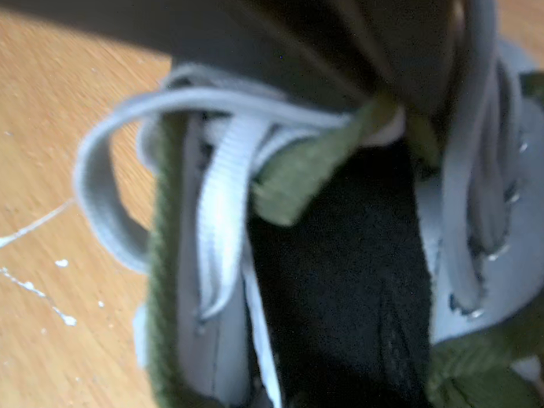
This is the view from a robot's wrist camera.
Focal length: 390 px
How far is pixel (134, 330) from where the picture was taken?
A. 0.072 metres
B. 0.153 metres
B

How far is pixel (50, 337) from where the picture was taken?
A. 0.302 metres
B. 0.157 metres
B

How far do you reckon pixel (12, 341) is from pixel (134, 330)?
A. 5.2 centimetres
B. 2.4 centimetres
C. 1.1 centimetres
A

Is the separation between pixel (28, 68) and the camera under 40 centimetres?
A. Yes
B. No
A

